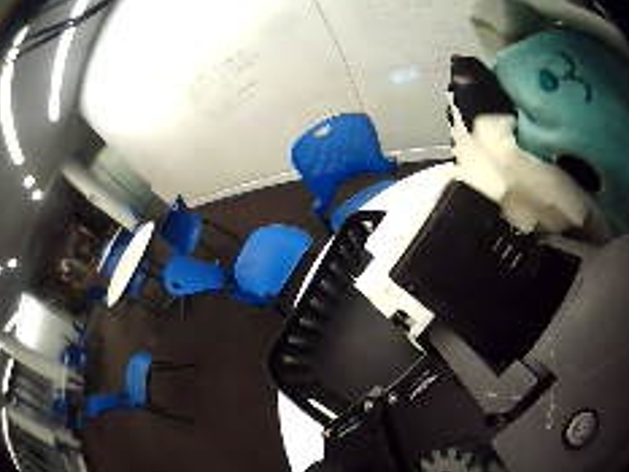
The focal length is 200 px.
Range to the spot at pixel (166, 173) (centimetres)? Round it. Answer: 278
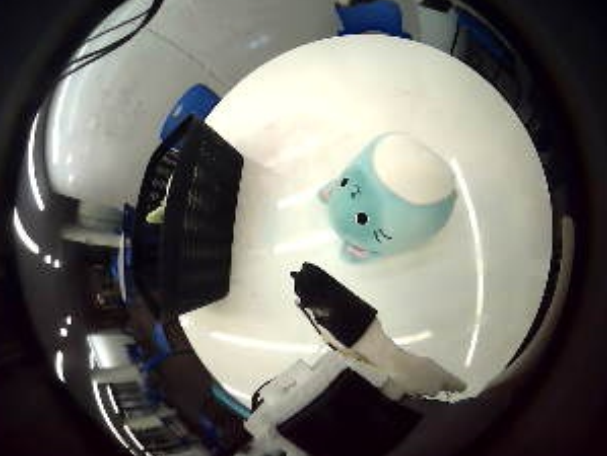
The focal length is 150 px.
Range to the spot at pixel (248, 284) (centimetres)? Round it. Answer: 25
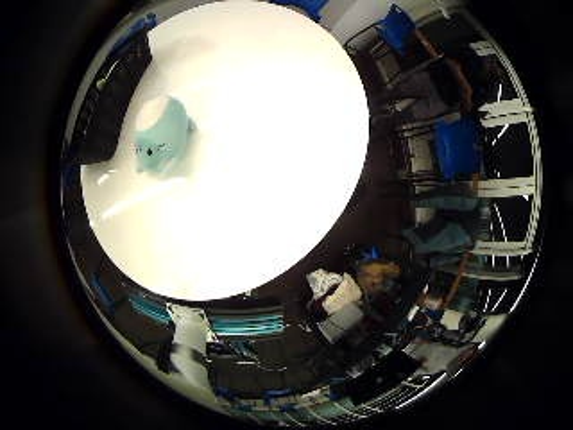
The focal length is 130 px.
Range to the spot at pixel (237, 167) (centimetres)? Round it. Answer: 23
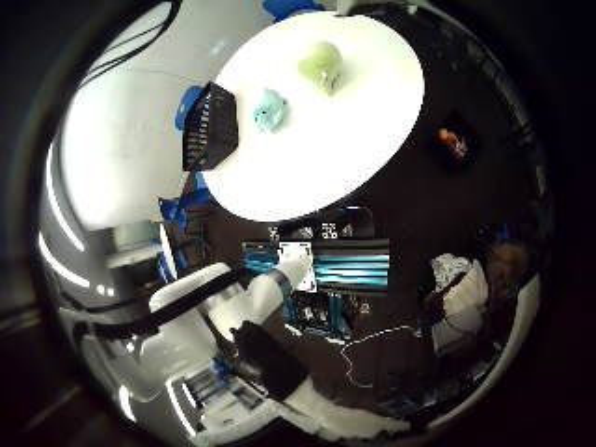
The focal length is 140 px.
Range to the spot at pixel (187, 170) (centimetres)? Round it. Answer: 48
